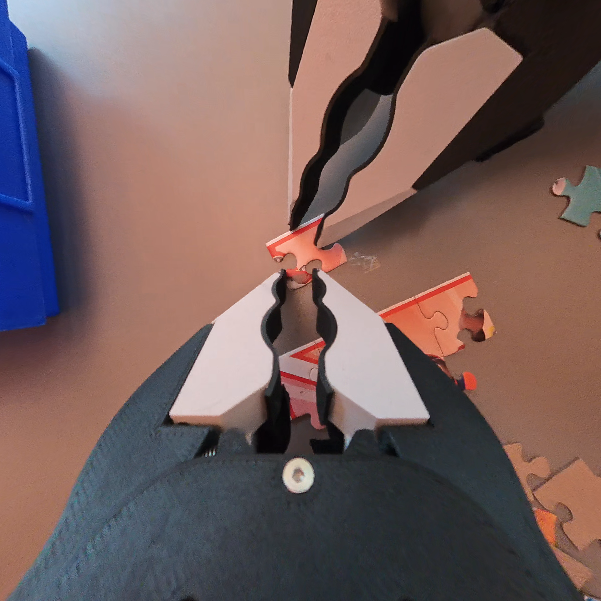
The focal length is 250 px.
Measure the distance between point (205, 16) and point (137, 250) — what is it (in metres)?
0.156

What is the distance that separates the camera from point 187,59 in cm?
16.2

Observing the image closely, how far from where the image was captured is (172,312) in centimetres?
16.0

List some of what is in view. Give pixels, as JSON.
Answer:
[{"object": "small clear scrap", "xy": [366, 260]}]

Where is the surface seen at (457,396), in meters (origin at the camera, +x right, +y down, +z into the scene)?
(0.043, 0.026, 0.068)

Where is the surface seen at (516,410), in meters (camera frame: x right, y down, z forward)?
(0.123, 0.063, 0.144)

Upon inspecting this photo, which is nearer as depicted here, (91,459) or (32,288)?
(91,459)

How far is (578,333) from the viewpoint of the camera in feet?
0.468

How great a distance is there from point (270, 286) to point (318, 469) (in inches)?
3.13

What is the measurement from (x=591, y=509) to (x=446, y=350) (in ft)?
0.376

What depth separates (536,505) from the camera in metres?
0.142

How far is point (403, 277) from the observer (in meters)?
0.150

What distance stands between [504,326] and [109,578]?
184 mm

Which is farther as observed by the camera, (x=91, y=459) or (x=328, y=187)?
(x=328, y=187)

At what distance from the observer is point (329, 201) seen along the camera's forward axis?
0.505ft

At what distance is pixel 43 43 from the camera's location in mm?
169

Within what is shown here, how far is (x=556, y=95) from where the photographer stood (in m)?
0.066

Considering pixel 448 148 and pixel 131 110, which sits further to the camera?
pixel 131 110
